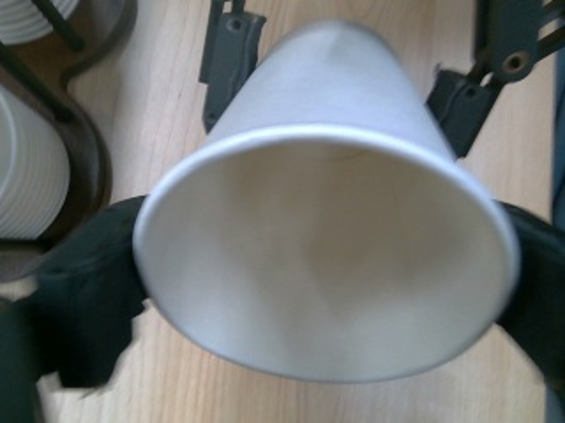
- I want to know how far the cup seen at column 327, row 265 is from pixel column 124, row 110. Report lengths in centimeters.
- 14.9 centimeters
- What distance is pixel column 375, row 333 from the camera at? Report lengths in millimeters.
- 95 millimeters
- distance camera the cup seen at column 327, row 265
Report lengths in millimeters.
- 112 millimeters
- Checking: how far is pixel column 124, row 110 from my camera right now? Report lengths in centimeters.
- 20.0 centimeters
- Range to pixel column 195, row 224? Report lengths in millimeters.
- 93 millimeters
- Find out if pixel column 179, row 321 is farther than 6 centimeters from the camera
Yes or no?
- yes
